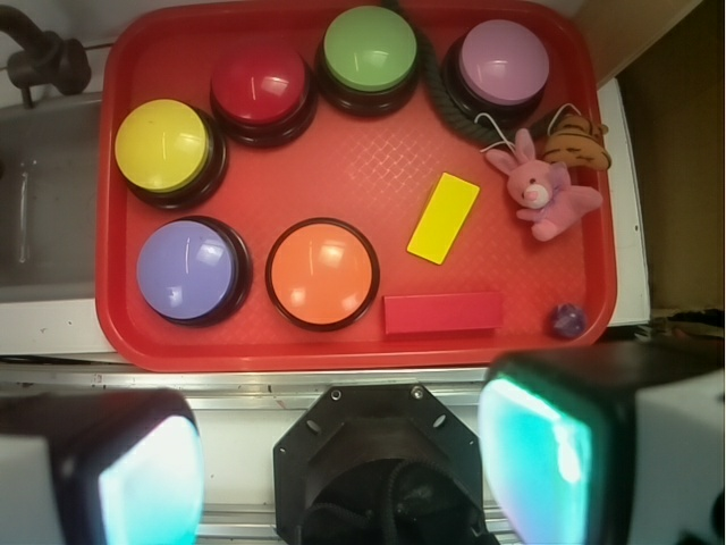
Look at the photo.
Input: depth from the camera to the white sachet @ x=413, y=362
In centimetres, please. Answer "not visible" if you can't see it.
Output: not visible
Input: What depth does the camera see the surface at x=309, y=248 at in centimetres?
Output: 26.7
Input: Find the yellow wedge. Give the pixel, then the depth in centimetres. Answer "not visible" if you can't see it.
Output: x=442, y=218, 28.4 cm
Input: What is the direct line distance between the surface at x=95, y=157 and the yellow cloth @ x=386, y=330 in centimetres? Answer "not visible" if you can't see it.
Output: not visible
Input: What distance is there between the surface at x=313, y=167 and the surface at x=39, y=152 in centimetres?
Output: 23.9
